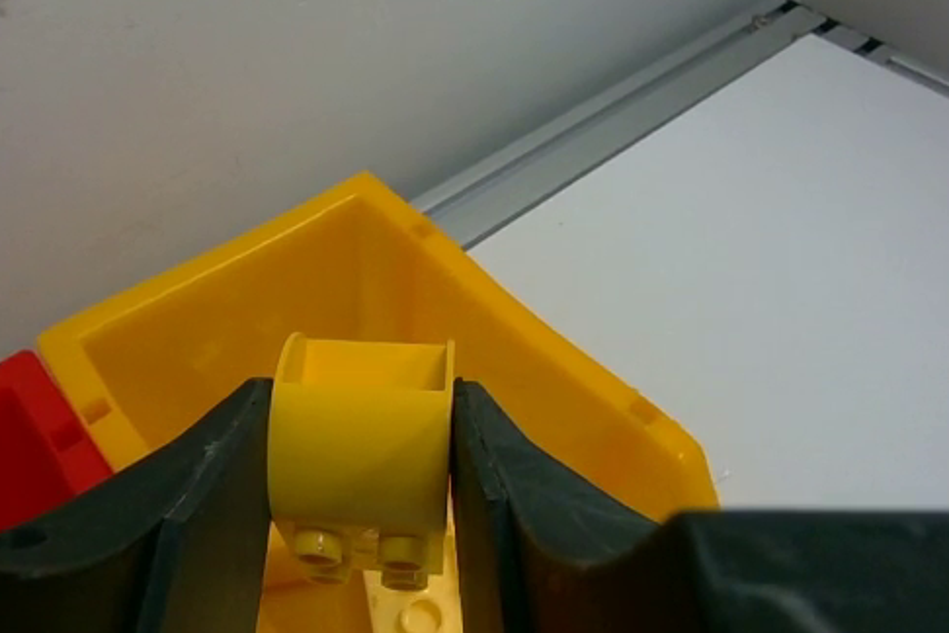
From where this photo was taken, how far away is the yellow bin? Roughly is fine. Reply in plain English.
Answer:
Roughly 27 cm from the viewpoint.
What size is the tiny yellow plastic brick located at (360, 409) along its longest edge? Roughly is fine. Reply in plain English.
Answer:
I'd put the tiny yellow plastic brick located at (360, 409) at 4 cm.
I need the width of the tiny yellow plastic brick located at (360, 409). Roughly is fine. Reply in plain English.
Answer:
It's about 3 cm across.
